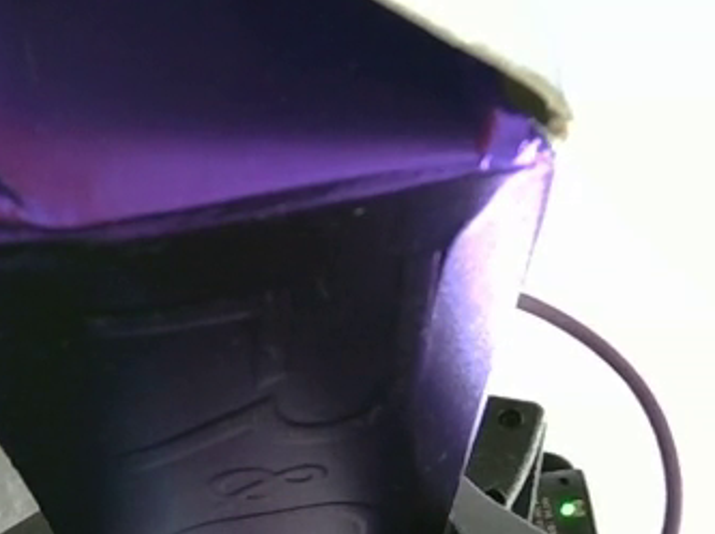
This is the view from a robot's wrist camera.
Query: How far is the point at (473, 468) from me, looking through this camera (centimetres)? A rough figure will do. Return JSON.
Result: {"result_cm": 27}
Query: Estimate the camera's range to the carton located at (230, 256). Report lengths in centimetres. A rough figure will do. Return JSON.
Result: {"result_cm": 5}
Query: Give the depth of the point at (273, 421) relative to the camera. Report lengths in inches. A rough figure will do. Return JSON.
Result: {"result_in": 3}
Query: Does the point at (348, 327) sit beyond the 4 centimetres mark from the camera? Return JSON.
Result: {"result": true}
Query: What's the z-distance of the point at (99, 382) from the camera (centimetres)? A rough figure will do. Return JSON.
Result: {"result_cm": 6}
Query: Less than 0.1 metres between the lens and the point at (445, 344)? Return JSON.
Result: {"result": true}
